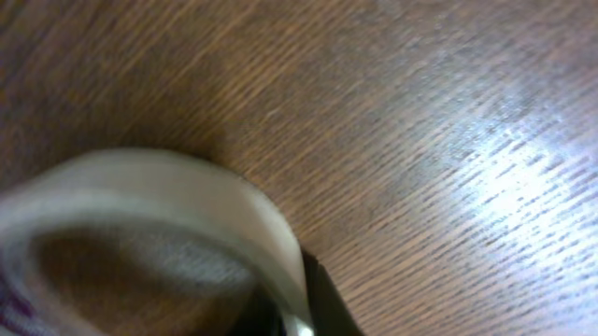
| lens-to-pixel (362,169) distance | 8.4 centimeters |
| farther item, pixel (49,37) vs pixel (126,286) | pixel (126,286) |
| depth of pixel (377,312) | 10.3 centimeters |
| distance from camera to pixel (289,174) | 8.4 centimeters |
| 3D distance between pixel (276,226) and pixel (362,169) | 2.8 centimeters |
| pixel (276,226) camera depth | 8.4 centimeters |
